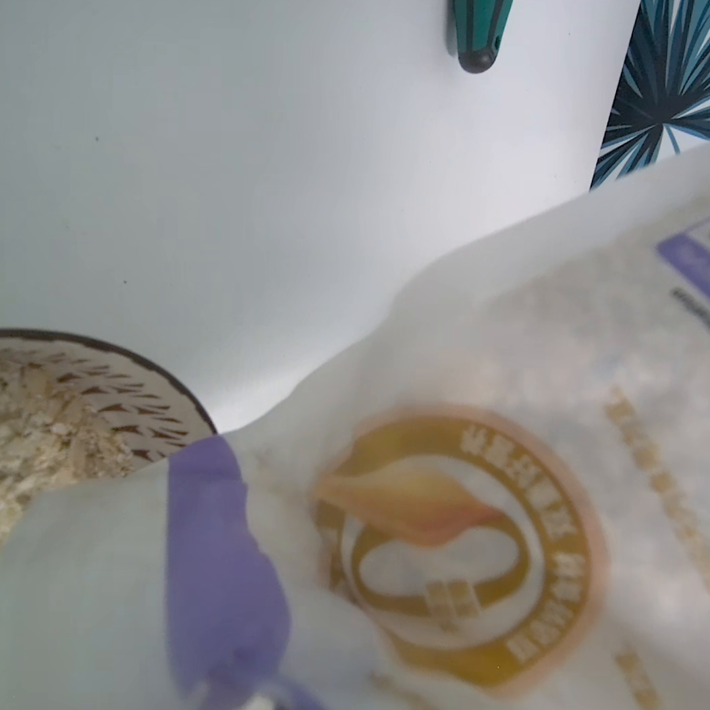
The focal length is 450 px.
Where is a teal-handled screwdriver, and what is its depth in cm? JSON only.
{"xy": [488, 1], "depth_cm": 22.7}
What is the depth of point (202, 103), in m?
0.156
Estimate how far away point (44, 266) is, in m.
0.133
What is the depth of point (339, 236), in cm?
22.6
